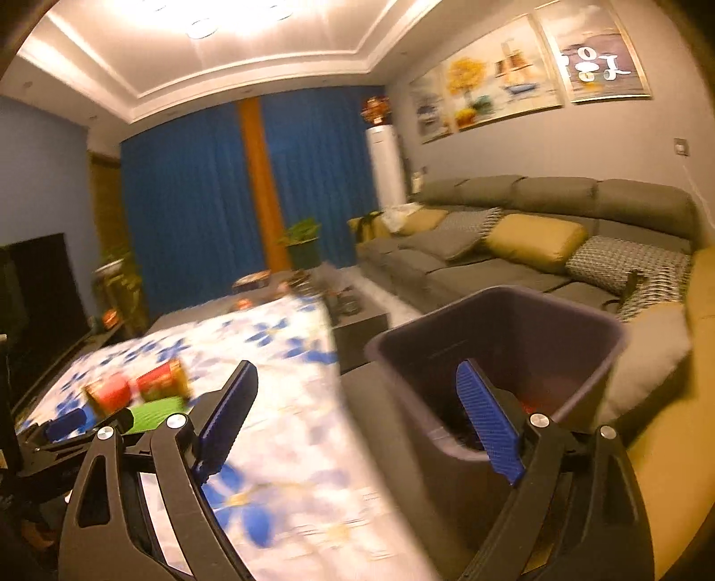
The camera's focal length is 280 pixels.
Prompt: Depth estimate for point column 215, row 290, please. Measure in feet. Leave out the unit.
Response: 10.3

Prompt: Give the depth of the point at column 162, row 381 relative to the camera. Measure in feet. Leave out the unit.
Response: 1.0

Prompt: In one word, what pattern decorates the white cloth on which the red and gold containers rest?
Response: Floral

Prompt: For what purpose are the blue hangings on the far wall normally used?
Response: Covering windows and blocking light

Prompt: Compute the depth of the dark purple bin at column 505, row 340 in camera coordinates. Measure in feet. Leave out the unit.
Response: 1.2

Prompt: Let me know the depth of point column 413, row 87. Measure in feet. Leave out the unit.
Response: 8.3

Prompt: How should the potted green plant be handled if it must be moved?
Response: Hold it by the pot and keep it upright, so that the leaves are not damaged and the soil does not spill.

